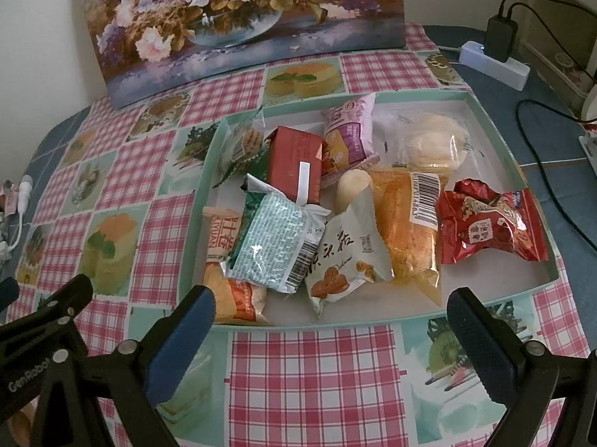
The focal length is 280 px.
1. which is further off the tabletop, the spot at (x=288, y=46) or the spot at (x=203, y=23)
spot at (x=203, y=23)
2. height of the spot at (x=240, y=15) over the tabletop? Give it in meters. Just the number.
0.093
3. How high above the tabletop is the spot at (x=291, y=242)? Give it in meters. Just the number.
0.046
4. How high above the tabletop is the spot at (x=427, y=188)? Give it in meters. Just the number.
0.049
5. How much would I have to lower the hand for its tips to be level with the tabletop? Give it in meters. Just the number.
0.079
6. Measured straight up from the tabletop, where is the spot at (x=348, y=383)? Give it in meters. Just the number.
0.000
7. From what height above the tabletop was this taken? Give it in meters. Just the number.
0.206
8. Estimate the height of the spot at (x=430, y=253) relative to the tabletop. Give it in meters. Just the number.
0.041
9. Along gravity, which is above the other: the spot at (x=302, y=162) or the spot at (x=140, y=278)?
spot at (x=302, y=162)
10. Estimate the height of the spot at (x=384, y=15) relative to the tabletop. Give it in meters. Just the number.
0.059
